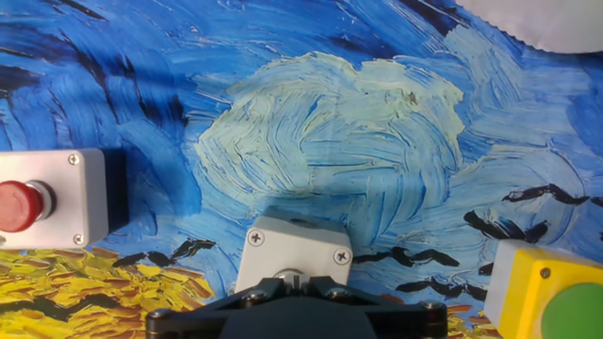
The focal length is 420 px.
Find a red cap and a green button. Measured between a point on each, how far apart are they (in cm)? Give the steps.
Red cap: pixel (22, 206), depth ~ 27.8 cm
Green button: pixel (572, 315), depth ~ 28.1 cm
Difference in the image plane ~ 36.8 cm
Depth difference = 28.1 - 27.8 = 0.3 cm
Distance = sqrt(difference in the image plane**2 + depth difference**2) = sqrt(36.8**2 + 0.3**2) = 36.8 cm
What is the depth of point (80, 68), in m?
0.364
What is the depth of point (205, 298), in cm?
37.6
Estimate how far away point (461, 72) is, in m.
0.356
